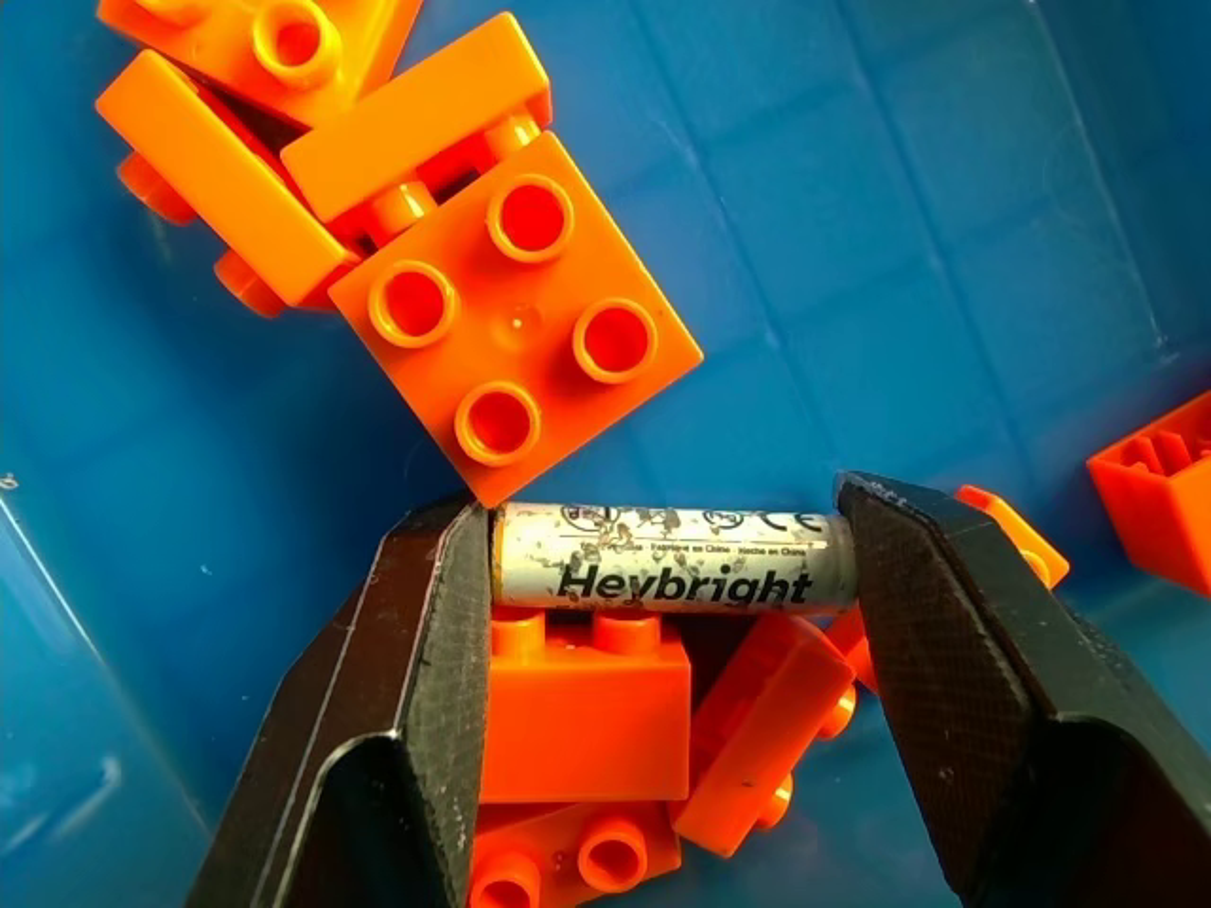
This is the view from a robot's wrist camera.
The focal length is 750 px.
- How long is the battery seen at (561,557), measured along its longest visible side?
- Taking its longest dimension, the battery seen at (561,557) measures about 5 cm.
- What distance is the battery seen at (561,557) from the camera at?
- The camera depth at the battery seen at (561,557) is 10 cm.
